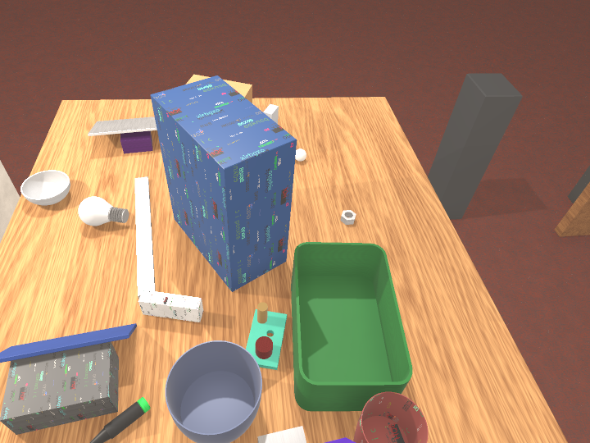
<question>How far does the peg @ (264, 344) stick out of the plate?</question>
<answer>0.020 meters</answer>
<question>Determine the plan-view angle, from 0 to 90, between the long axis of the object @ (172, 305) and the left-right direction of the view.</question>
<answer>7°</answer>
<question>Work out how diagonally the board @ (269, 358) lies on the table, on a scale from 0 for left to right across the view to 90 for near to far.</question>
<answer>82°</answer>
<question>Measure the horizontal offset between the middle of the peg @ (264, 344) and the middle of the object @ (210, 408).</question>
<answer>0.097 meters</answer>
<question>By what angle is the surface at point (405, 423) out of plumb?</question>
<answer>4°</answer>
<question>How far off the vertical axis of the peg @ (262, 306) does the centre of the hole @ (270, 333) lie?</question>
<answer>0.027 meters</answer>
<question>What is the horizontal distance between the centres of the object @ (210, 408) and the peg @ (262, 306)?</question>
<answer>0.140 meters</answer>
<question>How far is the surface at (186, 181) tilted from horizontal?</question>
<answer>90°</answer>
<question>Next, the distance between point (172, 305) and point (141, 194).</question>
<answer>0.288 meters</answer>
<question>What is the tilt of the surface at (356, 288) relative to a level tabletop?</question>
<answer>0°</answer>
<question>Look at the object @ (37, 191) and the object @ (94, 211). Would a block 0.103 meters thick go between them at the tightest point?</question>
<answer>no</answer>
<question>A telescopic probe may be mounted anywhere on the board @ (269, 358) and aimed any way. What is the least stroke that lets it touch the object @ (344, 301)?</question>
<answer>0.008 meters</answer>
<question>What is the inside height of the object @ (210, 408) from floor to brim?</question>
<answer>0.068 meters</answer>
